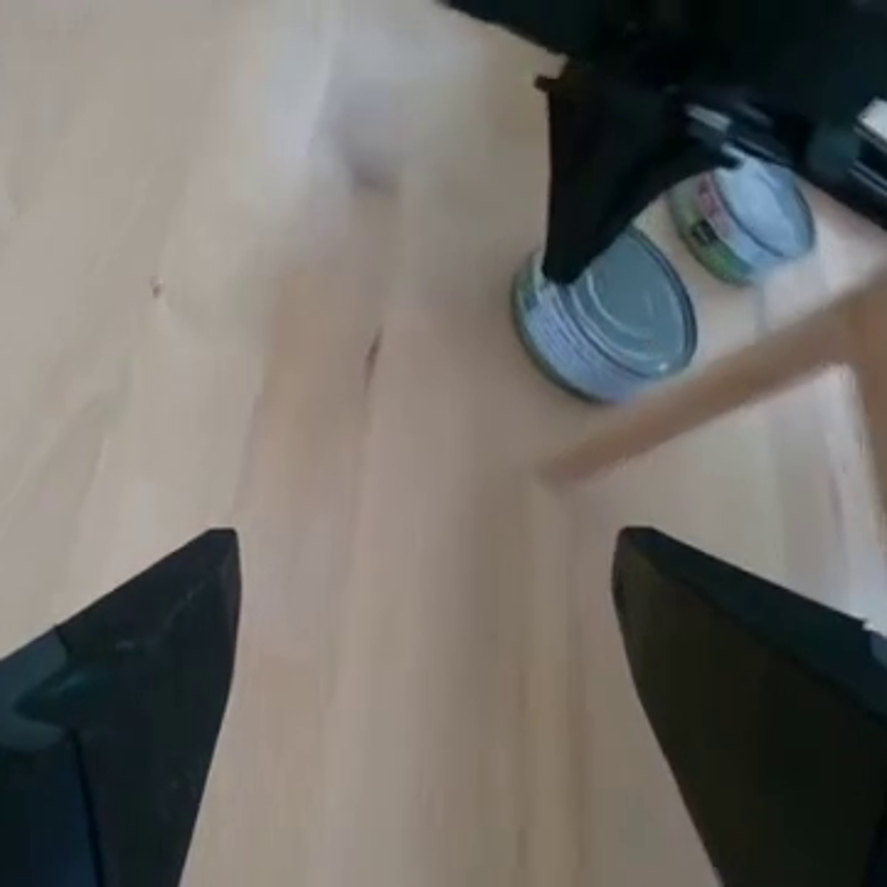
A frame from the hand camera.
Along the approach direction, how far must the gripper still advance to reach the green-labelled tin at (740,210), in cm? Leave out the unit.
36.3
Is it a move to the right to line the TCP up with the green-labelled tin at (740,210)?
Yes
